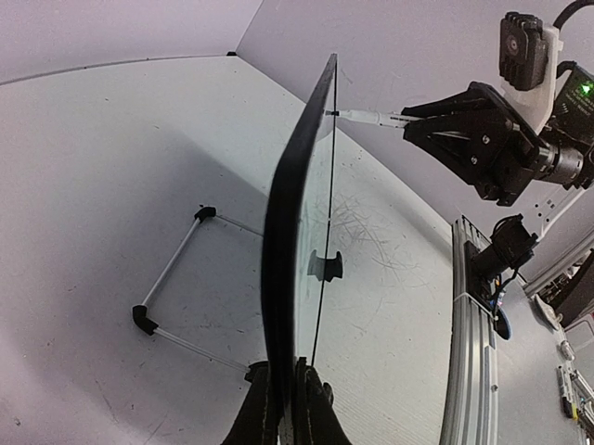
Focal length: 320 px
Q1. Not the pixel distance, the real one: how far is the surface at column 339, row 167 from the surface at column 454, row 253, in mm? Roughly is fine. Just the number.
A1. 312

Q2. I'd like to know the distance between the surface at column 20, row 280 and the surface at column 484, row 170. Answer in mm. Roughly is fine. Just the number.
A2. 378

Q3. If I'm looking through this camera, how far away is the surface at column 20, row 280, in mm? Roughly is fine. Just the number.
A3. 180

Q4. The surface at column 48, row 374 and the surface at column 484, row 170: how much farther off is the second one, in mm? Roughly is fine. Just the number.
A4. 67

Q5. Looking at this photo, what's the depth of the surface at column 372, row 256, in mm? Roughly is fine. Just the number.
A5. 443

Q6. what depth is the surface at column 454, row 253 at
Answer in mm. Roughly is fine. Just the number.
A6. 611

Q7. I'd like the distance from the camera to the surface at column 390, row 64. Answer in mm. Roughly is fine. Just the number.
A7. 657

Q8. Estimate, in the real 3D scene, the distance from the surface at column 390, row 64 to the surface at column 372, row 256. Answer in mm. Roughly is fine. Just the number.
A8. 480

